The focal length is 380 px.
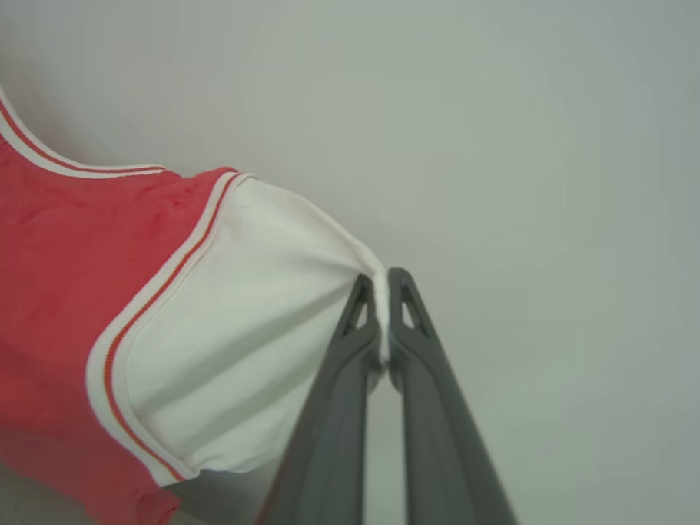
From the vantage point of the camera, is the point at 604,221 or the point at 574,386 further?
the point at 574,386

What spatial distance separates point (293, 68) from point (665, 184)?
0.243 meters

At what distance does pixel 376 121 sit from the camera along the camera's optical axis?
236mm

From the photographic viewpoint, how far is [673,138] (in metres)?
0.205

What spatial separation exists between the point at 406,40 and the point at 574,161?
0.416 ft

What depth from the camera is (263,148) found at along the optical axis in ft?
0.843

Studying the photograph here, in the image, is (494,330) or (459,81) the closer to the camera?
(459,81)

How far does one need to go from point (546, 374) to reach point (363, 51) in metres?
0.279

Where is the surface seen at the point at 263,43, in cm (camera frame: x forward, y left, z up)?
(22.8, 5.2, 13.2)

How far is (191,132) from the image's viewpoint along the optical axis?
262 millimetres

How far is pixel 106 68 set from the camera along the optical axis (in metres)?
0.252

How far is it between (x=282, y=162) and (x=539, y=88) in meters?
0.168

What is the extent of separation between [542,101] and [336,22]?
130 mm

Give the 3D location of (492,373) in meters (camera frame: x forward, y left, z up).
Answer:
(0.310, -0.121, -0.094)

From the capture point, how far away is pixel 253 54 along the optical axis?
23.2cm

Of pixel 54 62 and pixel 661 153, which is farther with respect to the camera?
pixel 54 62

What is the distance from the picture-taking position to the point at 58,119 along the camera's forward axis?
275mm

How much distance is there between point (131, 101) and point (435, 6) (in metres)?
0.205

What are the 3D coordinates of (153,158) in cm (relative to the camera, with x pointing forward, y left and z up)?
(27.5, 14.0, 7.4)

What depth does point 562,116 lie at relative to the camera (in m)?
0.215

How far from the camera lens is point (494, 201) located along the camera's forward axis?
0.803 ft
